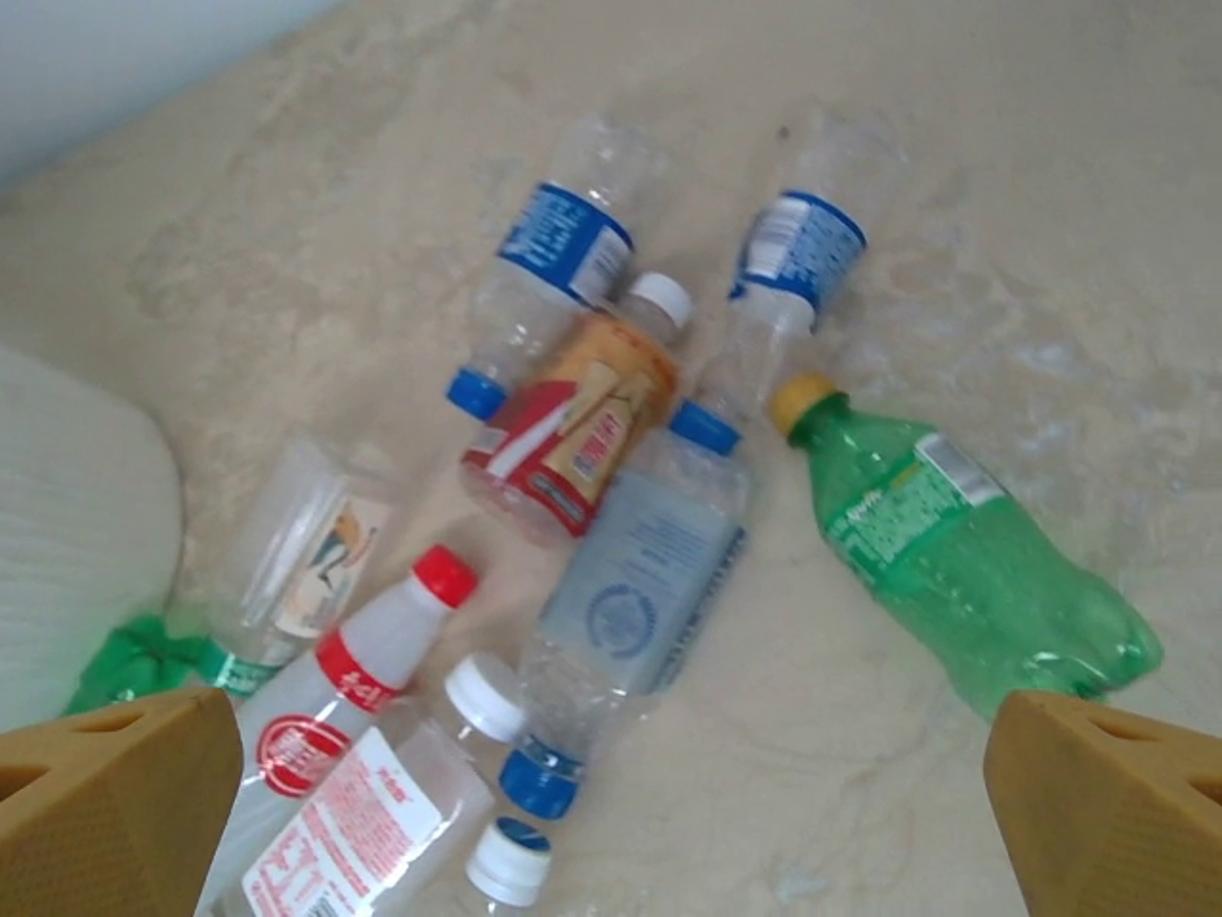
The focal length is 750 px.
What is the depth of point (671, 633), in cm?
28.7
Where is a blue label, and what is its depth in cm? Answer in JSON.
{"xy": [562, 239], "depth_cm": 34.4}
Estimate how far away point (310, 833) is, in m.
0.321
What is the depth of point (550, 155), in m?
0.428
